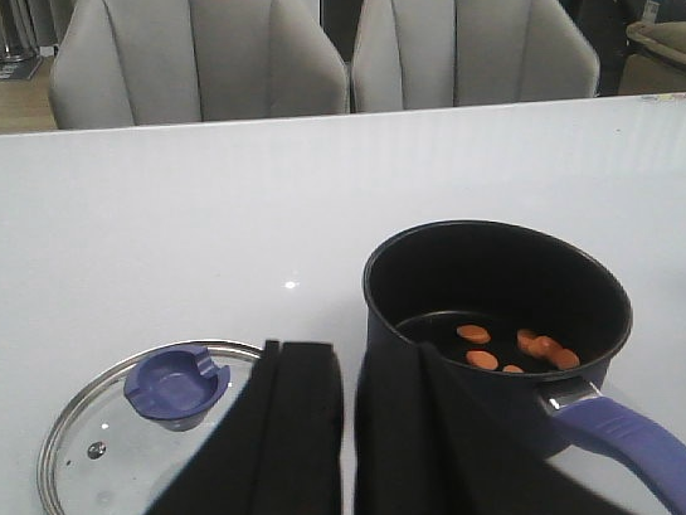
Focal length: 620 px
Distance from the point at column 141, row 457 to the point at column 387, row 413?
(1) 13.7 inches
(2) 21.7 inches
(1)
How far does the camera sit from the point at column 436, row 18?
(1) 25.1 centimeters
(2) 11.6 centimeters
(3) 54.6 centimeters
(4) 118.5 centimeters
(4)
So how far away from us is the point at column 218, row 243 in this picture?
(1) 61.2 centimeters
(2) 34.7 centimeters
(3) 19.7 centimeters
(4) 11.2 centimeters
(1)
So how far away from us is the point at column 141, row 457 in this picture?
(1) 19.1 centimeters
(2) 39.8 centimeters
(2)
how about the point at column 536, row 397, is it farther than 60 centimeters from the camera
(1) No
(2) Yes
(1)
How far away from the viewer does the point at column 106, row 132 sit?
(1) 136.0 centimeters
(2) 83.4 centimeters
(2)
